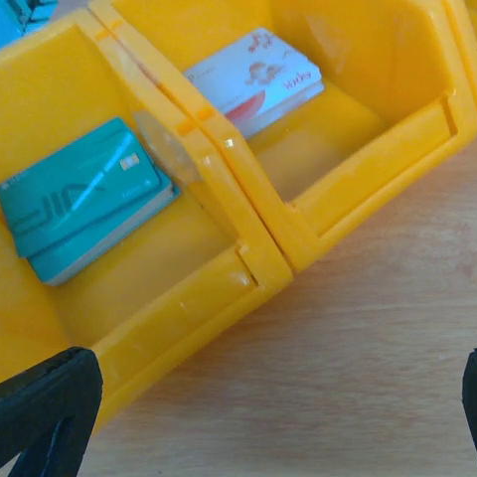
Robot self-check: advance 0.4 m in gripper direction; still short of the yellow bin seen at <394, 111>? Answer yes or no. No
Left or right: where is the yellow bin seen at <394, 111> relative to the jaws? My answer: right.
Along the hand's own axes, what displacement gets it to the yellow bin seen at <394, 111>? The gripper should go 0.063 m to the right, 0.039 m up and 0.164 m forward.
